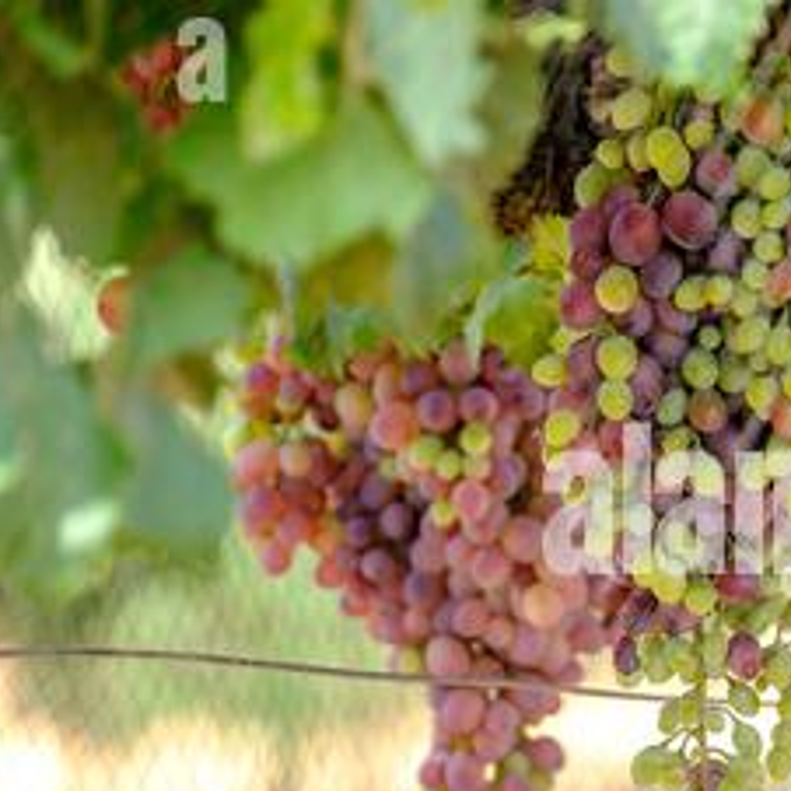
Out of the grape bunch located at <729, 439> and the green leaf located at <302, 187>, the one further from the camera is the grape bunch.
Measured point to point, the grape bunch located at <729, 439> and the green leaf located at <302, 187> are 55cm apart.
